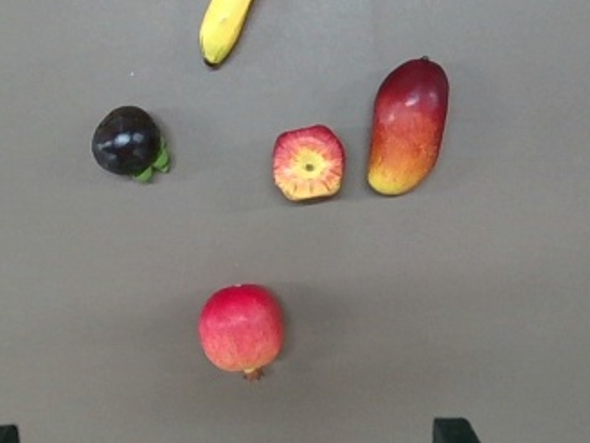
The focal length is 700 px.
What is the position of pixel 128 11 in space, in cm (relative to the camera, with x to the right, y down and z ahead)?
(-15.5, -19.5, 63.0)

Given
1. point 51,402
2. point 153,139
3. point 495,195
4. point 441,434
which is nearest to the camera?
point 441,434

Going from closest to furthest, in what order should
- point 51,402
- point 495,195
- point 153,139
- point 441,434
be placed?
point 441,434, point 153,139, point 495,195, point 51,402

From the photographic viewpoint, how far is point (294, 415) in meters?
0.692

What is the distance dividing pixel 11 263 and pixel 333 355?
12.76 inches

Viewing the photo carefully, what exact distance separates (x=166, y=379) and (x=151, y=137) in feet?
0.789

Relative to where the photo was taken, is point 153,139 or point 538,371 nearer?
point 153,139

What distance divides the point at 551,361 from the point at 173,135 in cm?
41.7

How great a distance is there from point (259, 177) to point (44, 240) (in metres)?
0.218

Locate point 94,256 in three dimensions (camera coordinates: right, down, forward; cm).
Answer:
(-19.4, 3.3, 67.0)

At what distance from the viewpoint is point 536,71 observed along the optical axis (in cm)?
63.3

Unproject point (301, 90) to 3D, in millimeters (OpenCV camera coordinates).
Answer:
(5, -121, 640)

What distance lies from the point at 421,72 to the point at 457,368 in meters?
0.285

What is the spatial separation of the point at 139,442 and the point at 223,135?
31.5 cm

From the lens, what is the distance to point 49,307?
2.228ft

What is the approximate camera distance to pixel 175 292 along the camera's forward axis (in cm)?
67.4

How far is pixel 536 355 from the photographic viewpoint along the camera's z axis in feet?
2.221

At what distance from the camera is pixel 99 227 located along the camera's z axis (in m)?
0.665

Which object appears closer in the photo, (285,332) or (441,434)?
(441,434)

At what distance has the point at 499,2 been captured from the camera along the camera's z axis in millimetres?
623

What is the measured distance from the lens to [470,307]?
2.200 ft

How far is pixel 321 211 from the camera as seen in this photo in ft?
2.161

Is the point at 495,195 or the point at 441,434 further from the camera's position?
the point at 495,195
